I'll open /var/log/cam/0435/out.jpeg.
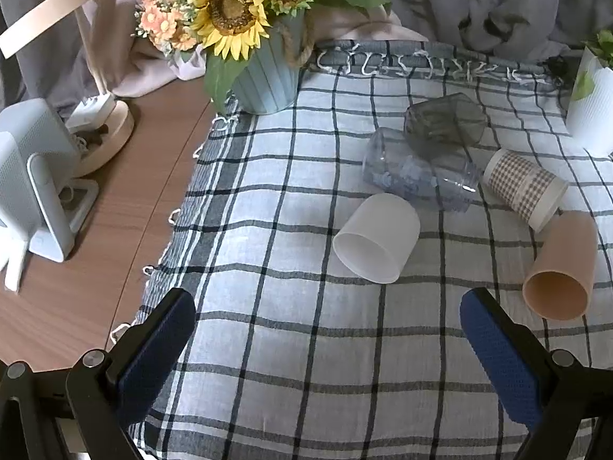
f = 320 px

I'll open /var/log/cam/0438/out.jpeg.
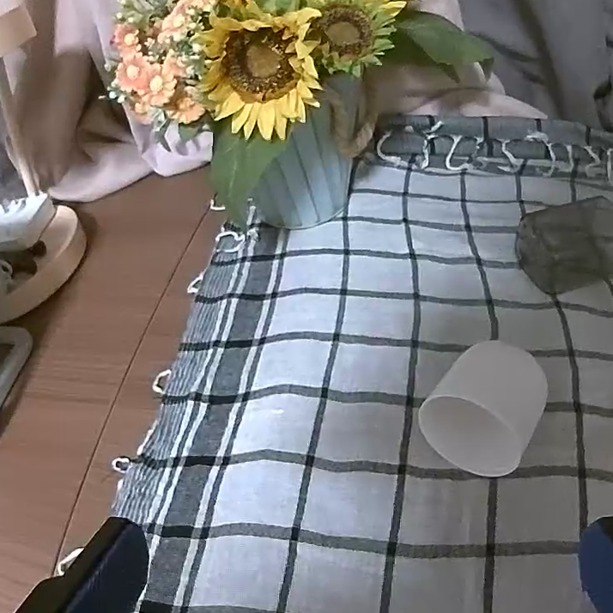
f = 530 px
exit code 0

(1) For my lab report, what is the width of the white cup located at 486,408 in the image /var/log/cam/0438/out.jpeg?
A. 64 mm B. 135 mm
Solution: A.
